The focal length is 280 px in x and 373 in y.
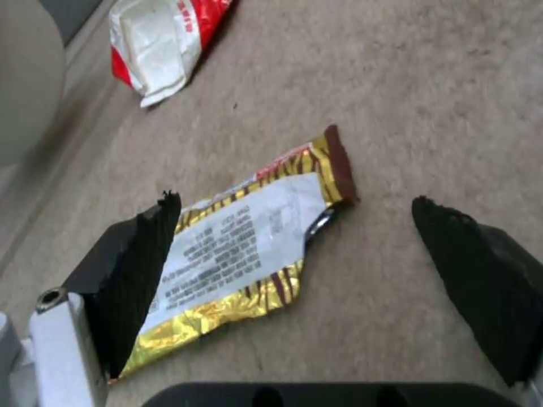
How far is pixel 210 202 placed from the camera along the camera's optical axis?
0.17m

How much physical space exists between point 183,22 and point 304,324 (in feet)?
0.84

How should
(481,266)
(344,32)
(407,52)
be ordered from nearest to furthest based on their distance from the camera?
(481,266) → (407,52) → (344,32)

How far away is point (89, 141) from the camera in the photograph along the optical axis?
0.36m

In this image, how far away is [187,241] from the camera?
163 mm

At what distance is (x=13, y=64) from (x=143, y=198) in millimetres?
257

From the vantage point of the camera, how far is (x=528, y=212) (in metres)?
0.10

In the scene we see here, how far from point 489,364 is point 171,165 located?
0.23 m

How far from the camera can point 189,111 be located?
26.4 cm

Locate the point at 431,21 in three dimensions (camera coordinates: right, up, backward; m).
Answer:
(0.096, 0.083, -0.164)

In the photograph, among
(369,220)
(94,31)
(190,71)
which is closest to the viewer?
(369,220)

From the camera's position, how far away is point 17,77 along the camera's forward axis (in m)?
0.34

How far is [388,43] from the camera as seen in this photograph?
0.17 m

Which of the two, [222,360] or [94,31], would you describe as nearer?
[222,360]

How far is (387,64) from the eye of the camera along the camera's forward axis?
168 millimetres

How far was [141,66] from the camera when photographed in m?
0.30

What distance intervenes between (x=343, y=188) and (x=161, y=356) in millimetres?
129

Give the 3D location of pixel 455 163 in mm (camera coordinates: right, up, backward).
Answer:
(84, 14, -126)

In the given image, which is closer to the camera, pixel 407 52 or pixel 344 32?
pixel 407 52

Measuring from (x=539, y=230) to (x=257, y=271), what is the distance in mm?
115

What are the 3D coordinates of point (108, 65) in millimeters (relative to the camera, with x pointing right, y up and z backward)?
(-273, 173, -456)

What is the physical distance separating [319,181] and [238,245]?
0.164 feet

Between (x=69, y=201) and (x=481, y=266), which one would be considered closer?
(x=481, y=266)
